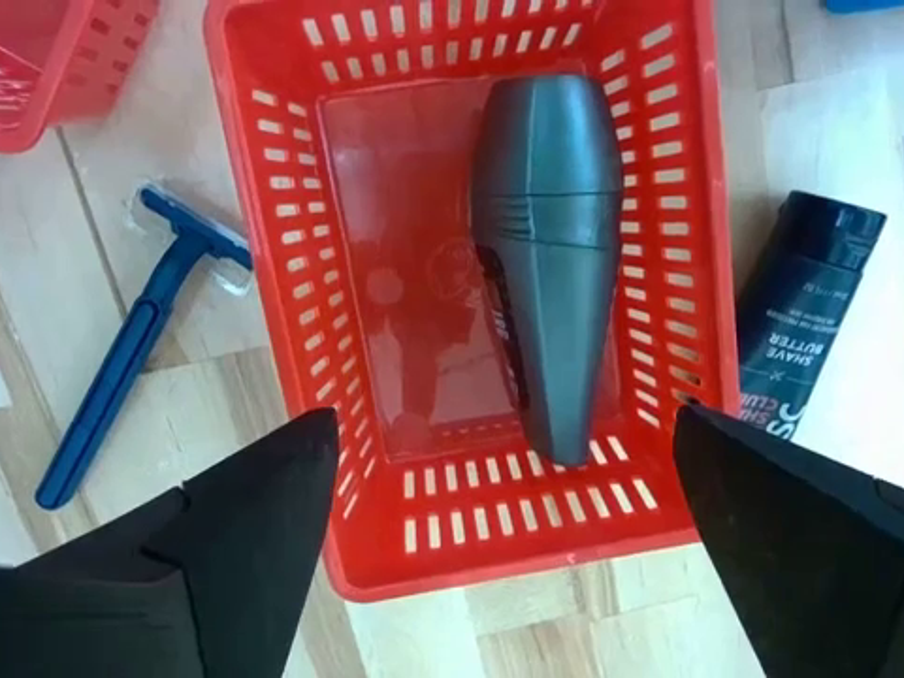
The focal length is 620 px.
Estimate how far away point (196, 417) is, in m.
0.208
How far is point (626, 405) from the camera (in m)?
0.212
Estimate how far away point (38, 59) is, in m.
0.180
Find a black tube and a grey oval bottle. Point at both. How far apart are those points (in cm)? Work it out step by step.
Black tube: pixel (805, 309), depth ≈ 18.9 cm
Grey oval bottle: pixel (550, 225), depth ≈ 15.5 cm
Difference in the image plane ≈ 8.7 cm
Depth difference = 18.9 − 15.5 = 3.4 cm
Total distance = √(difference in the image plane² + depth difference²) = √(8.7² + 3.4²) = 9.3 cm
